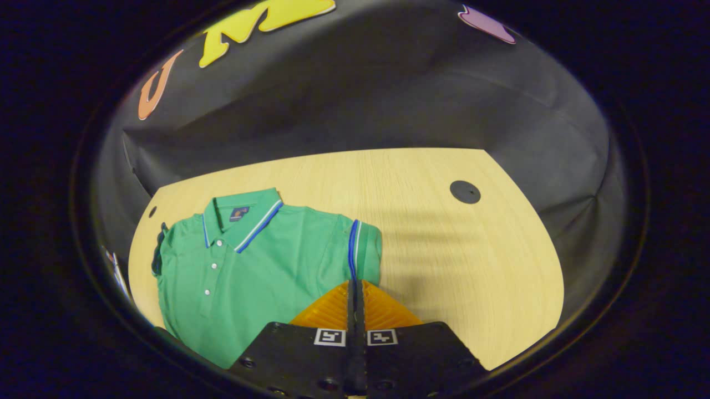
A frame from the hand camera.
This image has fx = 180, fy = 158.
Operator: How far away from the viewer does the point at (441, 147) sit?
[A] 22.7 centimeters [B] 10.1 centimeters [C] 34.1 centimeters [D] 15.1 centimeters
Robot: C
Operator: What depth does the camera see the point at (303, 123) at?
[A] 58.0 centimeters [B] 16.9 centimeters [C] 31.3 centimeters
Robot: C
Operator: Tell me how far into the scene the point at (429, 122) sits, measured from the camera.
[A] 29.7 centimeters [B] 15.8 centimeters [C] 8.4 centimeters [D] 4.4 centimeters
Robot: A
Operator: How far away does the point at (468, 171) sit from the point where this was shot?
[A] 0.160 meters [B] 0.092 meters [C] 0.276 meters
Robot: C
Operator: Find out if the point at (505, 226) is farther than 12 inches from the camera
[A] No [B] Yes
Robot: A
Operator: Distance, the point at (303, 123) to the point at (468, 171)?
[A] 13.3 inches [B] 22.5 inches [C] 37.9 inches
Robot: A
